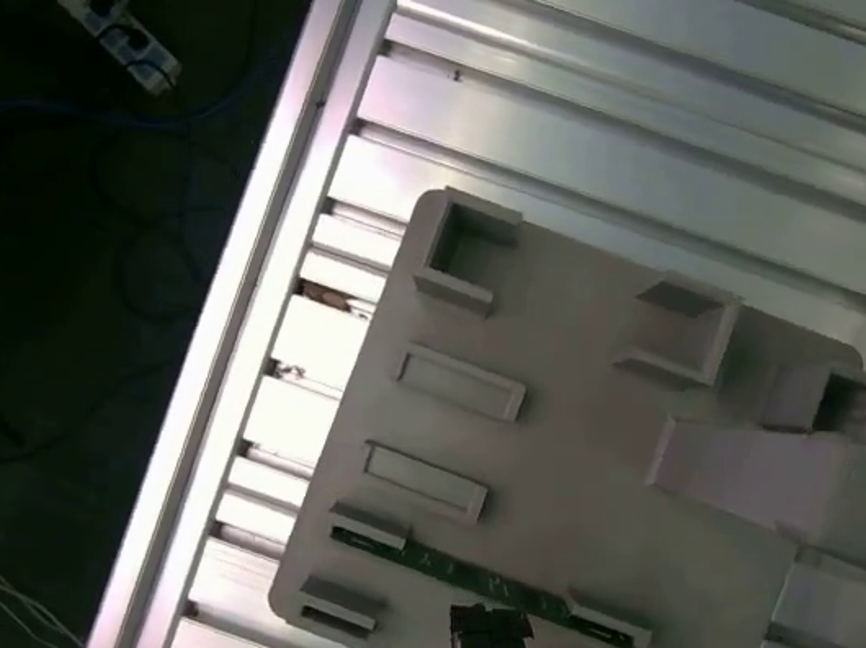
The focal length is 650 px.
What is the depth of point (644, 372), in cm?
27.9
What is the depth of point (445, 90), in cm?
30.2
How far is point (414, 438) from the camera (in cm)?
29.2
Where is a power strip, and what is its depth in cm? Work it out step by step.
Position in the image: (152, 56)
Opposite edges: (106, 49), (135, 20)
Apparent size = √((135 - 106)² + (49 - 20)²) = 41 px
Actual size ≈ 7.1 cm
Depth = focal length · actual size / apparent size = 650 · 7.1 / 41 = 112.6 cm
